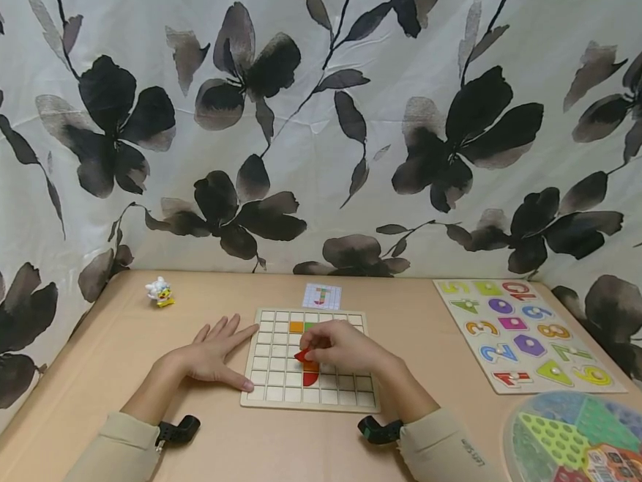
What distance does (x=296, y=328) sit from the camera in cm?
65.6

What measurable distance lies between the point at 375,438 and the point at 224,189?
0.504m

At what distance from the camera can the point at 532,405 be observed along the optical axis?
571 mm

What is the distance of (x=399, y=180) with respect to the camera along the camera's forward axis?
0.621 m

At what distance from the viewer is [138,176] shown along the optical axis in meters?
0.628

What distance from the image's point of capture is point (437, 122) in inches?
21.74

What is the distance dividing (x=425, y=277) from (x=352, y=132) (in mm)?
438

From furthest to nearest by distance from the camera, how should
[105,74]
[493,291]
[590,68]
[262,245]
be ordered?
[493,291] → [262,245] → [590,68] → [105,74]

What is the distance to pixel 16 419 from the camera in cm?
46.4

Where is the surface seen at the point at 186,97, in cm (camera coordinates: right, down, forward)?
(-21.6, -25.5, 53.2)

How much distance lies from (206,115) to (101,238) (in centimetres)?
31.8

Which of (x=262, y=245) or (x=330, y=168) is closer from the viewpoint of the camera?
(x=330, y=168)

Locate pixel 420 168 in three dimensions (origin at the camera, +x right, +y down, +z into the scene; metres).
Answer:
(0.169, -0.138, 0.610)

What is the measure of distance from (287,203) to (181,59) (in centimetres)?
30.3

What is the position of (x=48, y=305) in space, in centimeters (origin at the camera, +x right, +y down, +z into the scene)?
(-40.7, 10.6, 47.4)

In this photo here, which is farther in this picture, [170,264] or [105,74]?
[170,264]

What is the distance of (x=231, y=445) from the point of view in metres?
0.461

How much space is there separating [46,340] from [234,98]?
503mm

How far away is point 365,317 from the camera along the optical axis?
27.58 inches

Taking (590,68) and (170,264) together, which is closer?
(590,68)

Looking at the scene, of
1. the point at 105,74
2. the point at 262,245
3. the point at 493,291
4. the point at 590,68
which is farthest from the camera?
the point at 493,291

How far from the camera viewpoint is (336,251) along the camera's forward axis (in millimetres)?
744

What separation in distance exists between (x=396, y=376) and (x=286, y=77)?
0.500 metres
